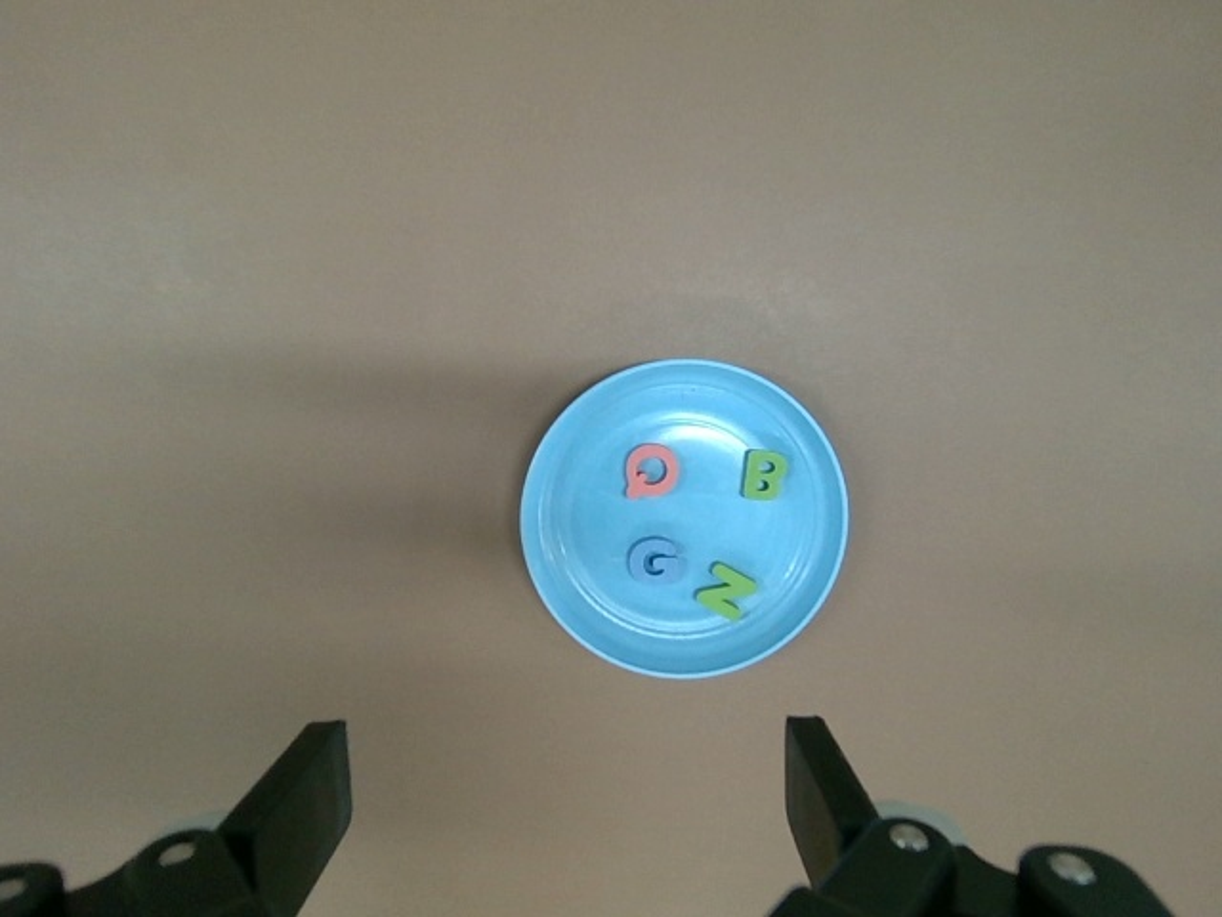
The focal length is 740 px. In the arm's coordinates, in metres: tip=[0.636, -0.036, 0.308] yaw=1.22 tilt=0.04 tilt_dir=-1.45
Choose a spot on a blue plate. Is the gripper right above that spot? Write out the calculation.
Blue plate: at (573, 514)
Spot straight below the gripper: (609, 493)
Error right in the picture ≈ -0.022 m
Error up in the picture ≈ -0.012 m
Picture right, in the arm's axes = (cos(yaw), sin(yaw)) = (cos(1.22), sin(1.22)) = (0.344, 0.939)
Picture up, in the arm's axes = (-sin(yaw), cos(yaw)) = (-0.939, 0.344)
Move = error right × picture right + error up × picture up = -0.022 × (0.344, 0.939) + (-0.012) × (-0.939, 0.344) = (0.004, -0.025) m
Target = tip + move = (0.636, -0.036) + (0.004, -0.025) = (0.640, -0.061) m
Length of the move = √(0.004² + (-0.025)²) = 0.025 m
Lined up (within 0.02 m)? 0.025 ≥ 0.02, so no
